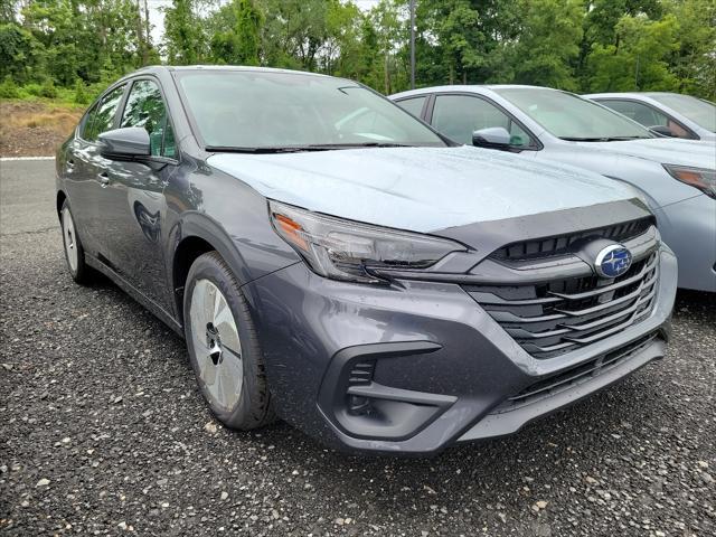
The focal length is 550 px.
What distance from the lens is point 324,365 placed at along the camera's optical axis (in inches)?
64.1

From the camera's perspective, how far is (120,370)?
2809 mm

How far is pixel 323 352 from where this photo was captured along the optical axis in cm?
163

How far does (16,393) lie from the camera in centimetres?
258

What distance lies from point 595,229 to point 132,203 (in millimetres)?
2159

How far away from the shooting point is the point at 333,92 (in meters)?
3.18

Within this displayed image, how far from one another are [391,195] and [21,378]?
2.15 metres

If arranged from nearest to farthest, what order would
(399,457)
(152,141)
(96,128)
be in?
(399,457) < (152,141) < (96,128)

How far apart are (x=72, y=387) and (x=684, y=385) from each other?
2.96 m

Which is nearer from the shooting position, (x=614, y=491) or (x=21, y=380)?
(x=614, y=491)

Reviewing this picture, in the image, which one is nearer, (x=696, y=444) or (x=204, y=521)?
(x=204, y=521)

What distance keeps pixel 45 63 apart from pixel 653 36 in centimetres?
3248

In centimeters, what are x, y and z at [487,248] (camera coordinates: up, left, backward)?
(6, -39, -165)

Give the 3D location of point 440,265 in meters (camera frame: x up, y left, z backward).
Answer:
(0.01, -0.25, -1.65)

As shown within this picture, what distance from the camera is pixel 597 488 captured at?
1.92 meters

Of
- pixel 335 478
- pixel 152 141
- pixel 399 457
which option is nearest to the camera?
pixel 399 457

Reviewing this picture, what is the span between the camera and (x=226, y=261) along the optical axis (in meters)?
1.99

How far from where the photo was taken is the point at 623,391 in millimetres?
2578

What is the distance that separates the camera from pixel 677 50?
30.8 metres

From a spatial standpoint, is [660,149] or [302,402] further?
[660,149]

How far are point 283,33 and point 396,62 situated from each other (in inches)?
382

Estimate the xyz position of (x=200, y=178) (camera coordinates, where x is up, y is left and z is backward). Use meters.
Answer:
(0.37, 0.64, -2.23)

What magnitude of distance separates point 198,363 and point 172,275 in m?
0.41
